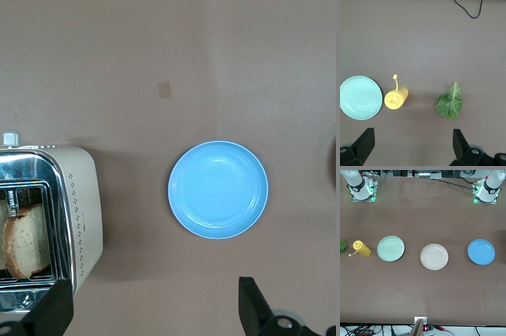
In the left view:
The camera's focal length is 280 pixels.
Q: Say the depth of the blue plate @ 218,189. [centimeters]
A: 57.5 centimeters
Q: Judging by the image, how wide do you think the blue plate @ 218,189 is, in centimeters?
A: 20.1 centimeters
